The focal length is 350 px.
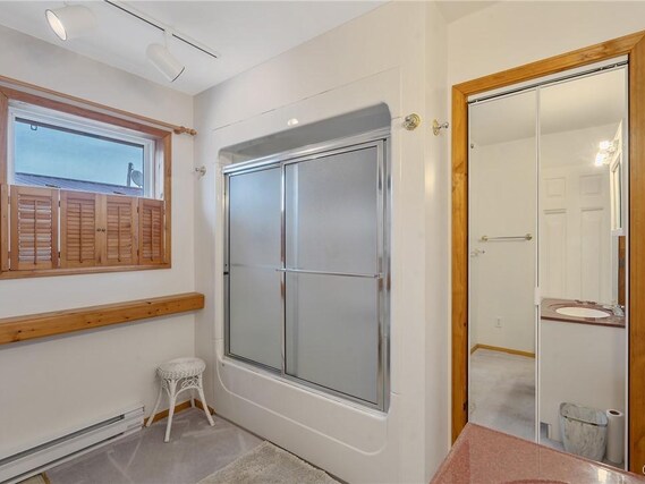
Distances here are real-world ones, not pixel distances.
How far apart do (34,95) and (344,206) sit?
1.99m

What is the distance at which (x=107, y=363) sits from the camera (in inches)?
94.4

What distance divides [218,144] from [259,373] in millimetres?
1712

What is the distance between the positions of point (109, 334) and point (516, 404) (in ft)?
8.29

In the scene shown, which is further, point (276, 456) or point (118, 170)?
point (118, 170)

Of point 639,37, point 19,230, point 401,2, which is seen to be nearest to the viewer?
point 639,37

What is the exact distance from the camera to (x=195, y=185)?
2.91 meters

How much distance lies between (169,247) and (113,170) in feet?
2.24

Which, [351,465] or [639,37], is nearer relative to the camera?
[639,37]

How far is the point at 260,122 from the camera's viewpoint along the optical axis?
2.37 metres

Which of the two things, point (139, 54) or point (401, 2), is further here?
point (139, 54)

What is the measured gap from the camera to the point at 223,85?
264 centimetres

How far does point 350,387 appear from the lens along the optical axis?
2010 mm

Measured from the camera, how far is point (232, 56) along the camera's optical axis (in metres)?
2.29

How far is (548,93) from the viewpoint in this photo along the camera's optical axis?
164 centimetres

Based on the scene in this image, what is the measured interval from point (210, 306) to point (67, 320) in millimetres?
918

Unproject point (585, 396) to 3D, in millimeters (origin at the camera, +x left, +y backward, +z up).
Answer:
(-1186, -1569, -695)

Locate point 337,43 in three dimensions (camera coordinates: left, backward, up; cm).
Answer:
(-8, -197, 112)

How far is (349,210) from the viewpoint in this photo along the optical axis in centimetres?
203

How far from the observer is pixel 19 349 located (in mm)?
2053

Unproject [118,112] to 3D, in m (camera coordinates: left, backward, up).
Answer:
(1.43, -2.46, 0.91)

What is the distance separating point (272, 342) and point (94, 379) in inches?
46.9

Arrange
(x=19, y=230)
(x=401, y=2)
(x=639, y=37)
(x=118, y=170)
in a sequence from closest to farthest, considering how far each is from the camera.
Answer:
1. (x=639, y=37)
2. (x=401, y=2)
3. (x=19, y=230)
4. (x=118, y=170)
